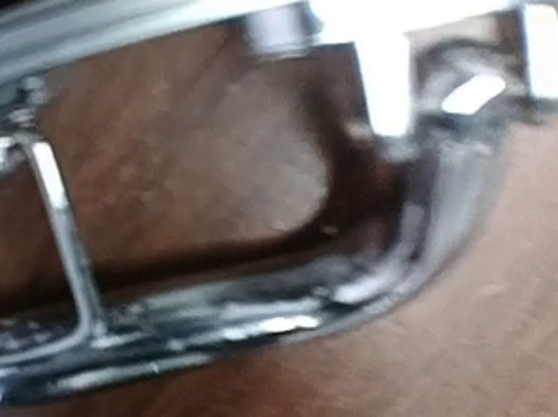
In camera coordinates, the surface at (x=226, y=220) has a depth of 7.7cm.
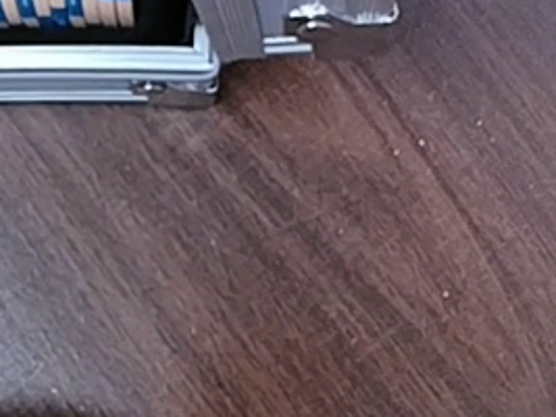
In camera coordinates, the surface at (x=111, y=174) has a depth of 16.2cm.
